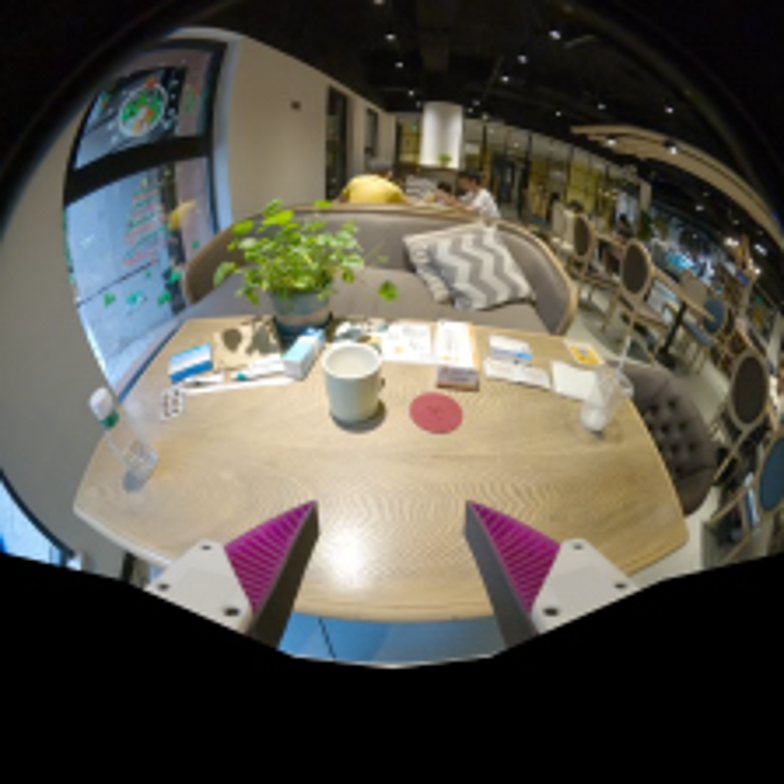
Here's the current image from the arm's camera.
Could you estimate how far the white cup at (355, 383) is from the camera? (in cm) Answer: roughly 41.6 centimetres
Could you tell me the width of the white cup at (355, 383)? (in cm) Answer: roughly 8.6 centimetres
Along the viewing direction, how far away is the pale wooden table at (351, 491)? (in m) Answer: roughly 0.391 metres
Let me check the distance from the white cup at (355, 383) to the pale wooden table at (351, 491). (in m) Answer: roughly 0.147 metres
